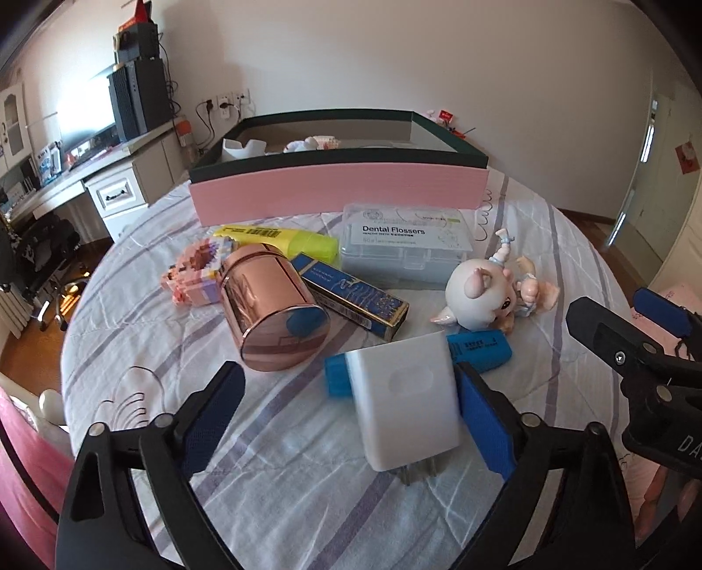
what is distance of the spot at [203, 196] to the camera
20.9 cm
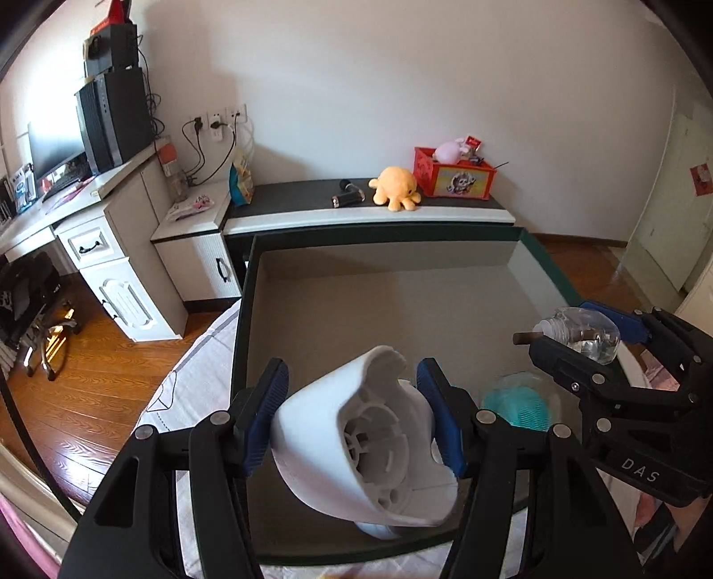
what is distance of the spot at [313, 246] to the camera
23.7 cm
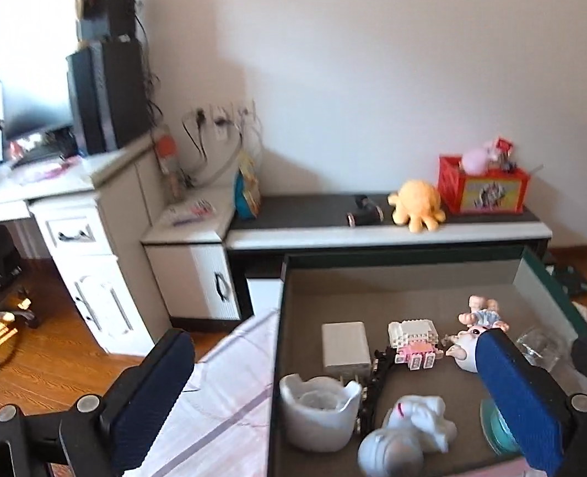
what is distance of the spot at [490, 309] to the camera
27.5 cm
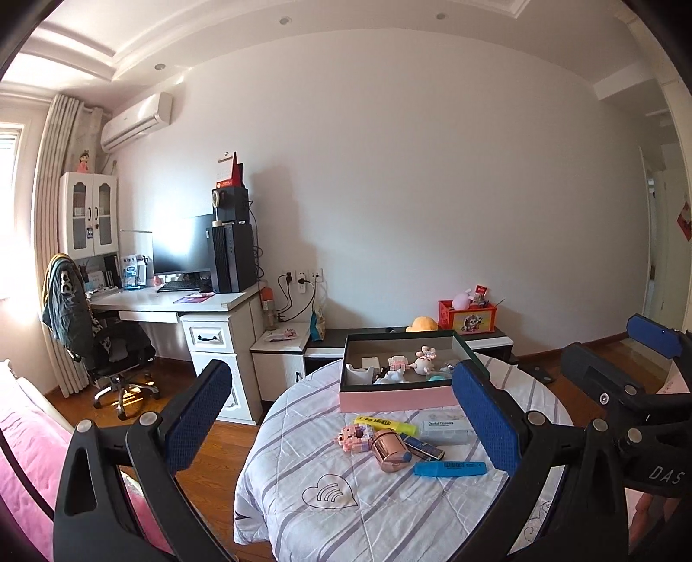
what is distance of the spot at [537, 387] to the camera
41.0 cm
